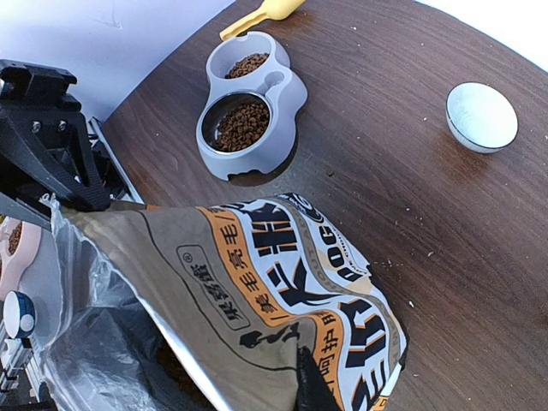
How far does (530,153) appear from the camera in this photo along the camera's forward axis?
329 millimetres

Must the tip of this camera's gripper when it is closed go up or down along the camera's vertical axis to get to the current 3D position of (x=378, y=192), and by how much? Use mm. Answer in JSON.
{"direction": "up", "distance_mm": 70}

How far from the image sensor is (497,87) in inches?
14.83

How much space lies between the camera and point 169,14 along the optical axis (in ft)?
1.97

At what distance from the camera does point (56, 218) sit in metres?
0.12

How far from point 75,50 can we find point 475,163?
2.717ft

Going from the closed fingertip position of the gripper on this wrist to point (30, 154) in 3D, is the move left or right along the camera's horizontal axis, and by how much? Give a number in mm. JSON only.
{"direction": "left", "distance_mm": 129}

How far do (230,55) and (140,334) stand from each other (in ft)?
1.74

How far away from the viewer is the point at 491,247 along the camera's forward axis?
1.026ft

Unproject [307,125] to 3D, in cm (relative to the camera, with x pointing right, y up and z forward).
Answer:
(4.6, 12.4, 44.9)

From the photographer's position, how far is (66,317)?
0.398ft

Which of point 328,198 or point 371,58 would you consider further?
point 371,58

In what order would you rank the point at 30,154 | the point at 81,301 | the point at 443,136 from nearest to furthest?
the point at 30,154 → the point at 81,301 → the point at 443,136

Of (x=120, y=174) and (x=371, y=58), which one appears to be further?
(x=120, y=174)

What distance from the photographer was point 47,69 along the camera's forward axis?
13.6 centimetres

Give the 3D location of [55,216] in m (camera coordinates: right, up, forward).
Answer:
(-0.112, -0.006, 0.116)

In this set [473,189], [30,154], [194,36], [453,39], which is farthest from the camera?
[194,36]

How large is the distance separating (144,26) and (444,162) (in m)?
0.72

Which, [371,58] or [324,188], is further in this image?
[371,58]

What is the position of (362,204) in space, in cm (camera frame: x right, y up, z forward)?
(11.4, -0.1, 38.5)

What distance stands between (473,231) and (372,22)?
1.458ft

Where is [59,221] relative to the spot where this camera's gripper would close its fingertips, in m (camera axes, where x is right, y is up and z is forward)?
(-0.111, 0.046, 0.025)

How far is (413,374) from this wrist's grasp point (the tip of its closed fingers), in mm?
305

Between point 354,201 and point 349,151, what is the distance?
0.254ft

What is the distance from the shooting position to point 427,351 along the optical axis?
0.30 m

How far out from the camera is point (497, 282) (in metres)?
0.30
